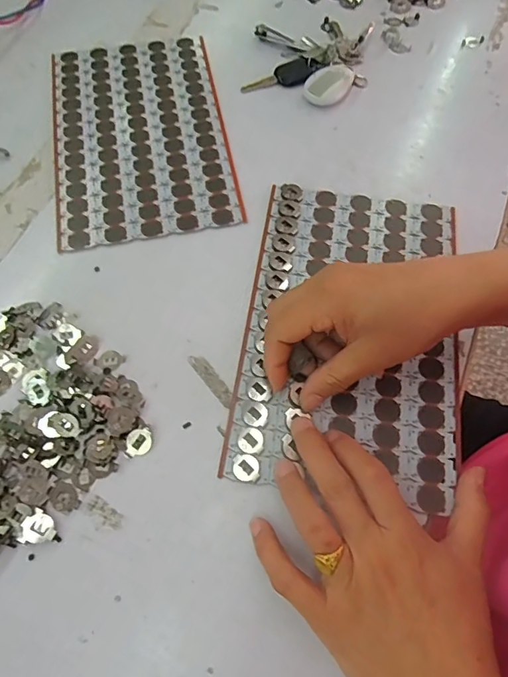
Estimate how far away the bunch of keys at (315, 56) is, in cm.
46.8
